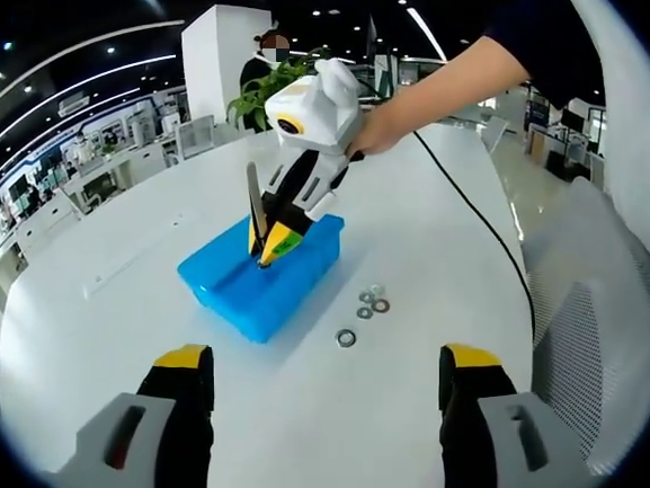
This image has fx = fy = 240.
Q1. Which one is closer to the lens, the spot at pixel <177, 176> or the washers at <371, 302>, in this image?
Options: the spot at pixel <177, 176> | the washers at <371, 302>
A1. the washers at <371, 302>

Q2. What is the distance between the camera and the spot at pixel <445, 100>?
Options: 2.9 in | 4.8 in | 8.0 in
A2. 8.0 in

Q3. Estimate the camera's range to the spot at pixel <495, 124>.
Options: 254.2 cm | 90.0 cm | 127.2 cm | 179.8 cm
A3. 90.0 cm

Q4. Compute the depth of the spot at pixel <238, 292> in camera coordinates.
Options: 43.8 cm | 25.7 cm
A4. 25.7 cm

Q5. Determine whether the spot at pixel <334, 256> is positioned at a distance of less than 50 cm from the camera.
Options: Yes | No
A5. Yes

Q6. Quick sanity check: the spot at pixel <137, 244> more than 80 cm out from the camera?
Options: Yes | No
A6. No

